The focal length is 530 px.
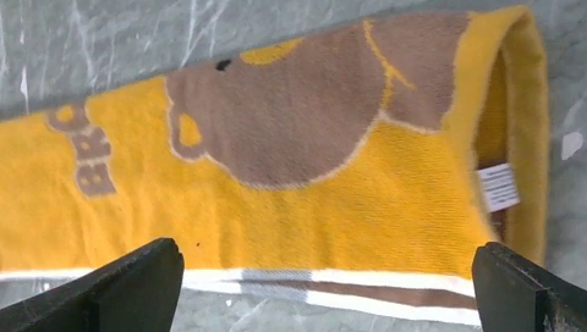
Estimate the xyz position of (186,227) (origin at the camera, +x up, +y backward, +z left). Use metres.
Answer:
(-0.035, -0.302, 0.059)

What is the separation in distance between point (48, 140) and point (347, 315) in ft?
0.812

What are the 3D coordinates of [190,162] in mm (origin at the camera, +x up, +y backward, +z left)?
(1, -299, 56)

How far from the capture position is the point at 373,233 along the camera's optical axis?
0.736ft

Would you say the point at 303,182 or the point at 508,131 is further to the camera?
the point at 303,182

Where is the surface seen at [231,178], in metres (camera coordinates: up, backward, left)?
(-0.007, -0.279, 0.031)

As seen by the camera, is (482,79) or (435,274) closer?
(482,79)

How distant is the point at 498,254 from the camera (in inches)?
4.85

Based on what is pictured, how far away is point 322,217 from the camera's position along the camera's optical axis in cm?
24.3

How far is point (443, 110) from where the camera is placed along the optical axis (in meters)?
0.194

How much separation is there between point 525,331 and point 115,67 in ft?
1.098

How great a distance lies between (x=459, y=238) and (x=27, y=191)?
0.329 m

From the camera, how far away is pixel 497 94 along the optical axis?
19.2cm

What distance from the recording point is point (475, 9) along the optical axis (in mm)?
217

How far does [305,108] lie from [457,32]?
0.080 m

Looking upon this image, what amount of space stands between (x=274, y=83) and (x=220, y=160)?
5.3cm

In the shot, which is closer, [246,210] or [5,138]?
[246,210]

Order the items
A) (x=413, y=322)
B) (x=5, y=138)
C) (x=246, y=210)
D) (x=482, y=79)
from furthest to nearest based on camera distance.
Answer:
(x=5, y=138), (x=246, y=210), (x=413, y=322), (x=482, y=79)

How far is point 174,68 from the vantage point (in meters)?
0.335

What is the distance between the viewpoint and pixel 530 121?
0.190m

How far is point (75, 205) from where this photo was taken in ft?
1.240

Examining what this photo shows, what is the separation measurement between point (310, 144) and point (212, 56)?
103mm

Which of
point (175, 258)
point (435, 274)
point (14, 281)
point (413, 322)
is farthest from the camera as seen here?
point (14, 281)
